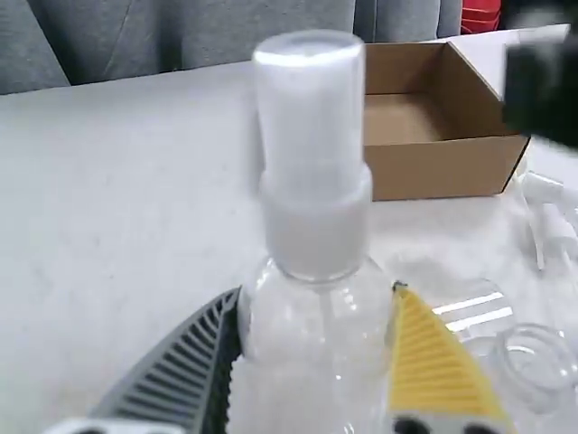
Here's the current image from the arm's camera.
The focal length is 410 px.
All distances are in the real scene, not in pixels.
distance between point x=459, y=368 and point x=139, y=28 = 43.3 cm.
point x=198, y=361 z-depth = 8.8 cm.
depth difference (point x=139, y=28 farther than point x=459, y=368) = 32.4 cm.
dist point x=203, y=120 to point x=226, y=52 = 10.4 cm.
